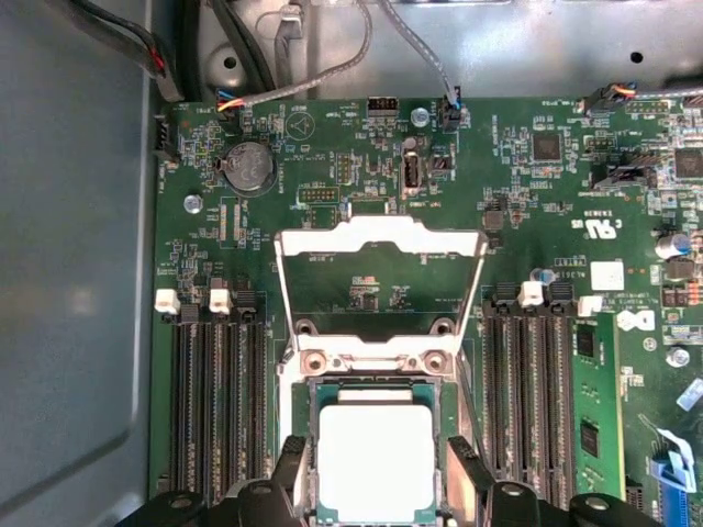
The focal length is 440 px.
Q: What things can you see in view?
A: I can see a green motherboard, a processor in its socket, memory slots, a memory module, a coin battery, cables and a metal chassis.
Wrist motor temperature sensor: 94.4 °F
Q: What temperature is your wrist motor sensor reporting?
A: The wrist motor sensor is reporting 94.4 °F.
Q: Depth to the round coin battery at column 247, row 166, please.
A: 17.5cm.
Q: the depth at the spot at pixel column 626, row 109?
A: Somewhere near 17.9cm.
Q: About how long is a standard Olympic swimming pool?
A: A standard Olympic swimming pool is 50 meters long.
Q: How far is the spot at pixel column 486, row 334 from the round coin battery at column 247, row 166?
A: Around 11.6cm.
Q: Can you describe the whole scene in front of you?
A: I'm looking down at a green computer motherboard inside a metal chassis. A processor sits in a socket whose metal frame is raised, with memory slots on both sides and a green memory module in one on the right. Cables run along the top, and black gripper parts show at the bottom edge.
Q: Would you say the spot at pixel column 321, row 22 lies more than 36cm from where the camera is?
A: no
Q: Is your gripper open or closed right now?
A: It looks open.
